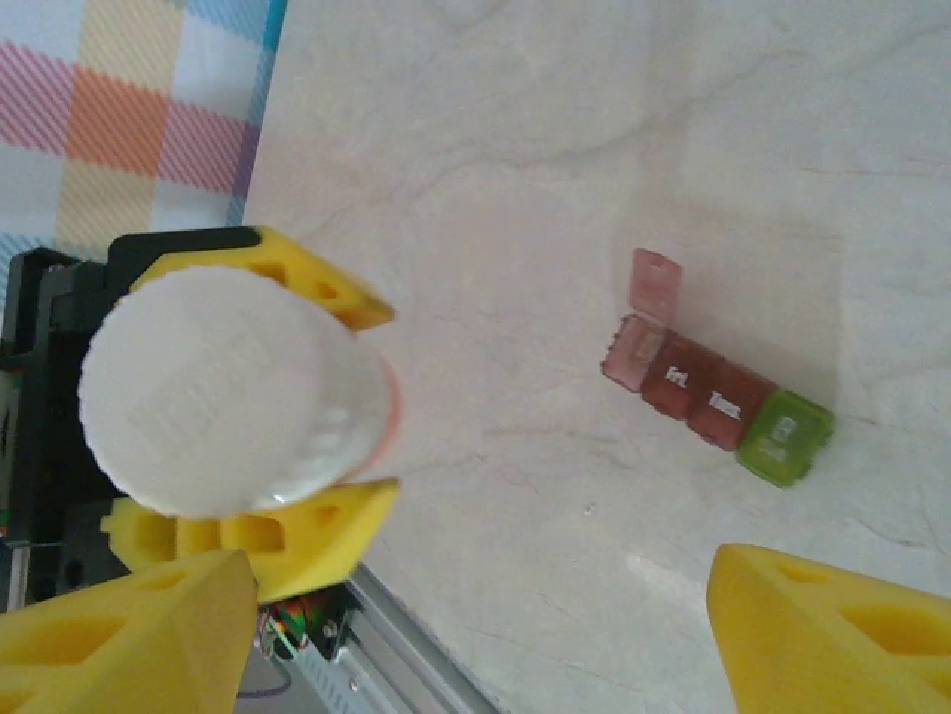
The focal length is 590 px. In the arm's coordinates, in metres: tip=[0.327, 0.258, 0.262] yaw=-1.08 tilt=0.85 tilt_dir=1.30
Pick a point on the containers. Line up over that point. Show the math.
Containers: pixel (716, 399)
Spot straight below the gripper: (790, 464)
Error right in the image: about -0.031 m
Error up in the image: about 0.030 m
Image right, in the arm's axes = (cos(yaw), sin(yaw)) = (cos(-1.08), sin(-1.08)) = (0.471, -0.882)
Image up, in the arm's axes = (-sin(yaw), cos(yaw)) = (0.882, 0.471)
Move = error right * image right + error up * image up = -0.031 * (0.471, -0.882) + 0.030 * (0.882, 0.471) = (0.012, 0.041) m
Goal = tip + move = (0.327, 0.258) + (0.012, 0.041) = (0.339, 0.299) m
Length of the move = sqrt(0.012^2 + 0.041^2) = 0.043 m
Lined up before the move (within 0.02 m)? 0.043 >= 0.02, so no
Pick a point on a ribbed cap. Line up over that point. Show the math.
Ribbed cap: pixel (225, 390)
Spot straight below the gripper: (790, 464)
Error right in the image: about -0.029 m
Error up in the image: about 0.030 m
Image right, in the arm's axes = (cos(yaw), sin(yaw)) = (cos(-1.08), sin(-1.08)) = (0.471, -0.882)
Image up, in the arm's axes = (-sin(yaw), cos(yaw)) = (0.882, 0.471)
Move = error right * image right + error up * image up = -0.029 * (0.471, -0.882) + 0.030 * (0.882, 0.471) = (0.013, 0.040) m
Goal = tip + move = (0.327, 0.258) + (0.013, 0.040) = (0.340, 0.298) m
Length of the move = sqrt(0.013^2 + 0.040^2) = 0.042 m
Lined up before the move (within 0.02 m)? 0.042 >= 0.02, so no
